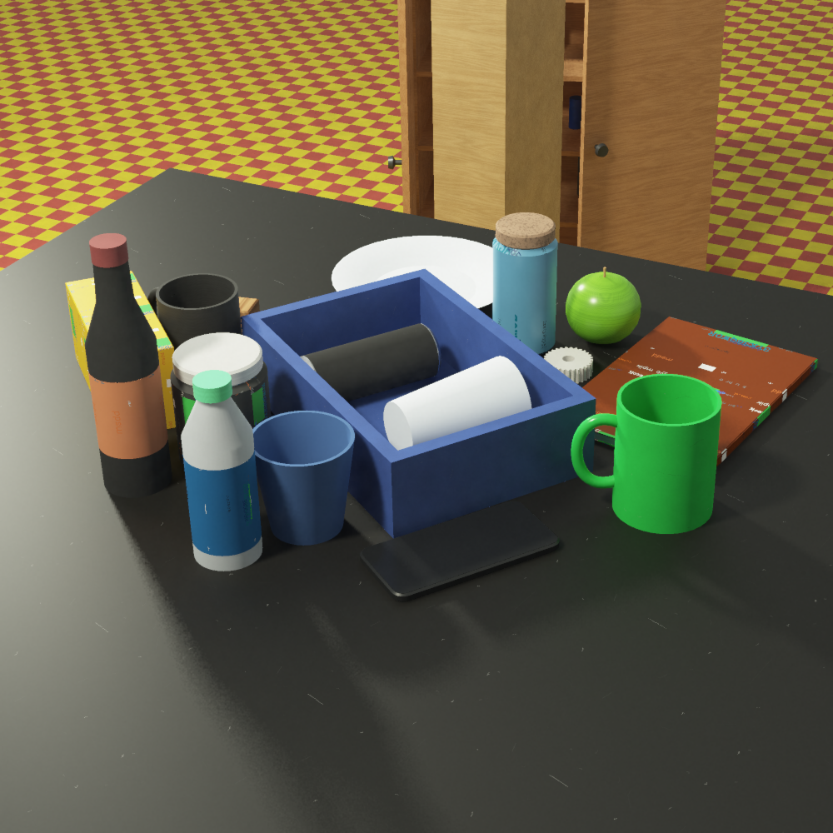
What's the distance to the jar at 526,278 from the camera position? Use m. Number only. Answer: 1.59
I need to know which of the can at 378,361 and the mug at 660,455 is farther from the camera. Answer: can
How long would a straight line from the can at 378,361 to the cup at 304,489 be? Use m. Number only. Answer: 0.25
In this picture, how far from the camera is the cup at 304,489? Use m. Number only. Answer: 1.33
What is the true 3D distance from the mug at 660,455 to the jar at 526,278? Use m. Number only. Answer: 0.31
